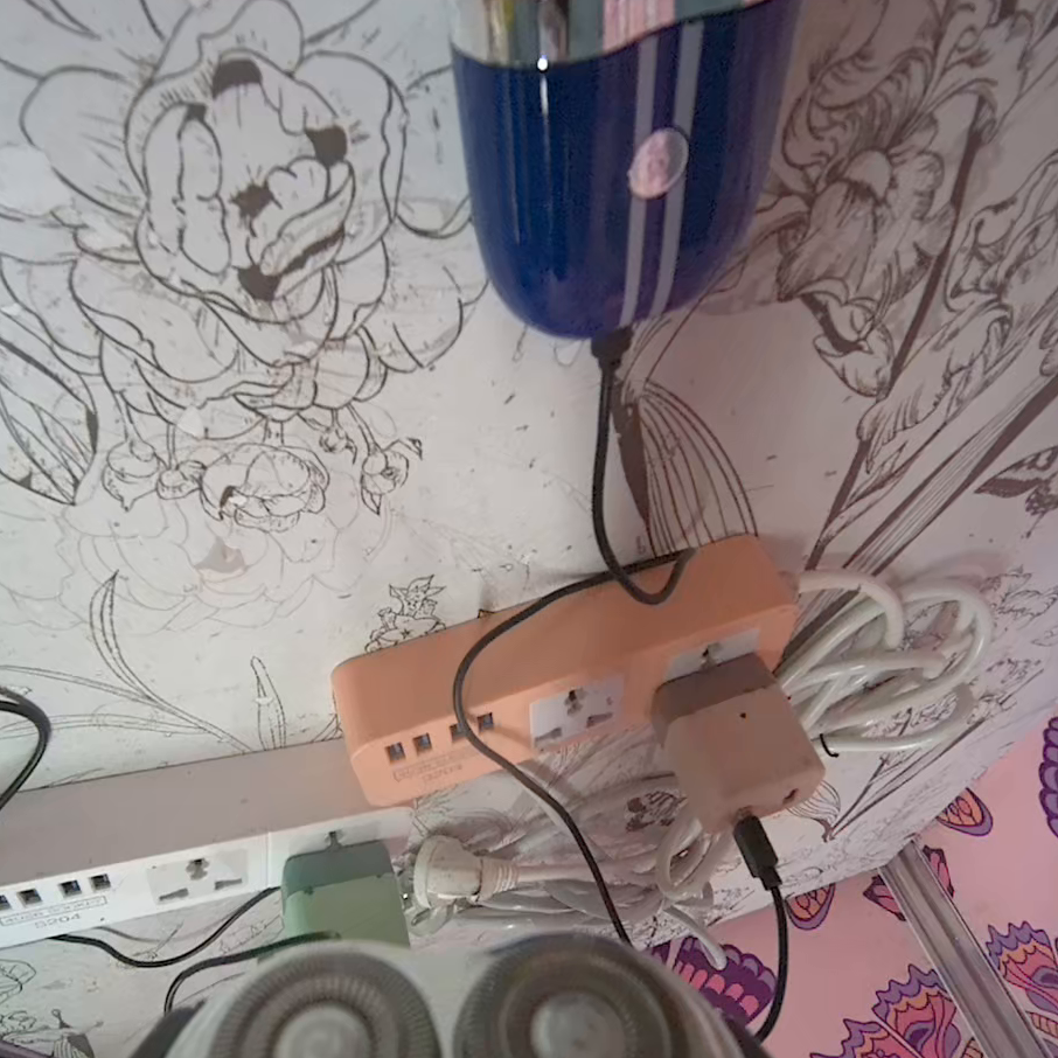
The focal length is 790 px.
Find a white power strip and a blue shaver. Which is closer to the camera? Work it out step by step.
White power strip: pixel (108, 850), depth ~ 26.4 cm
Blue shaver: pixel (621, 33), depth ~ 11.3 cm
Compare the depths: 11.3 < 26.4
Answer: blue shaver
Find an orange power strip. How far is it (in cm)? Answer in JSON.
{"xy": [575, 670], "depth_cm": 25.7}
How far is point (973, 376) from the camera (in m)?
0.250
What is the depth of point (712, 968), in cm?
79.3
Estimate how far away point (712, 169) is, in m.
0.135
